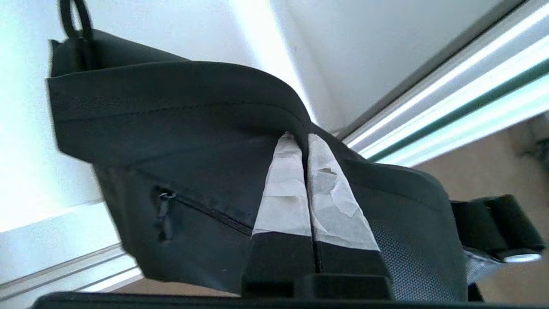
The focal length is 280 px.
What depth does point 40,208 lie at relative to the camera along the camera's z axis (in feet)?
1.199

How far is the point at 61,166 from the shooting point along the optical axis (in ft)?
1.241

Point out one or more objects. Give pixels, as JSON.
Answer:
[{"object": "bag", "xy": [179, 128]}]

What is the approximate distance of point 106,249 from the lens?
71.2cm

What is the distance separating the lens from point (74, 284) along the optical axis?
666 millimetres

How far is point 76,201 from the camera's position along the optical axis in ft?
1.241

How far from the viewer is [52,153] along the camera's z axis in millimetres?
382
